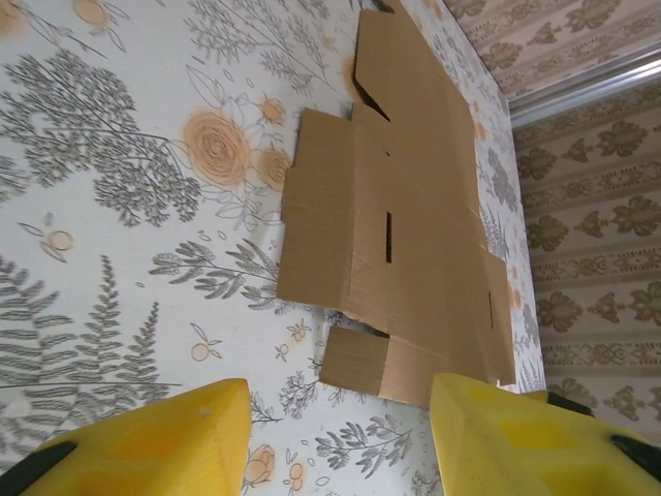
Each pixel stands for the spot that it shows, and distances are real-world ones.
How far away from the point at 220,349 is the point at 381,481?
6.16 inches

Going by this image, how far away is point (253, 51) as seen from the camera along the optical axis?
0.246 metres

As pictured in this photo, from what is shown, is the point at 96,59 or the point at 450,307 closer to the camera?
the point at 96,59

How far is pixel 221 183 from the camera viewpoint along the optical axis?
0.210 m

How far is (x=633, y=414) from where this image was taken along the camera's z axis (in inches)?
22.50

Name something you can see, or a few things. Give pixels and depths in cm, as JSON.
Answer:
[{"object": "box", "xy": [398, 207], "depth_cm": 30.4}]

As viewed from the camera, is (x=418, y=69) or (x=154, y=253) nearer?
(x=154, y=253)

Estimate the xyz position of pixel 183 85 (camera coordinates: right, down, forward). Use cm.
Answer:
(-7.6, -8.3, 20.3)

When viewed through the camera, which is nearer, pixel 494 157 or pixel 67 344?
pixel 67 344

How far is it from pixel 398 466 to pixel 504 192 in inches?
18.82

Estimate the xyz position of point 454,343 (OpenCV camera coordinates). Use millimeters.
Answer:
(100, 78, 331)

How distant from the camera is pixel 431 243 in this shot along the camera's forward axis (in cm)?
33.6

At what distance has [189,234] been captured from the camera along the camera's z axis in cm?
19.0

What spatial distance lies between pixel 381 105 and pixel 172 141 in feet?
0.646

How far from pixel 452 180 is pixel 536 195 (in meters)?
0.415

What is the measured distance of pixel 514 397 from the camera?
0.077 m

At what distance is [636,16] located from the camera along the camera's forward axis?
605 mm

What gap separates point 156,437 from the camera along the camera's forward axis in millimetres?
73
